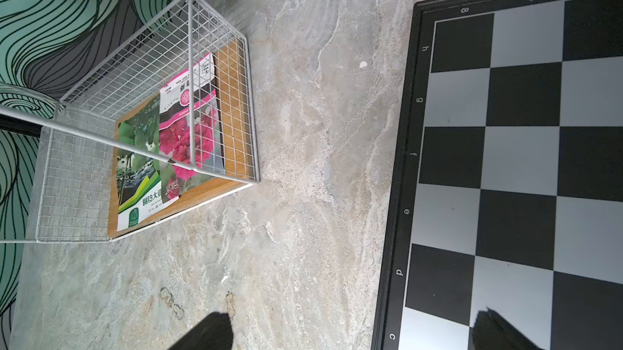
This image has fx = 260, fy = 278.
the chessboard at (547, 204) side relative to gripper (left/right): Right
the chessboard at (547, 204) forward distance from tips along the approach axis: 70 mm
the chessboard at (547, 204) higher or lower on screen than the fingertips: Higher
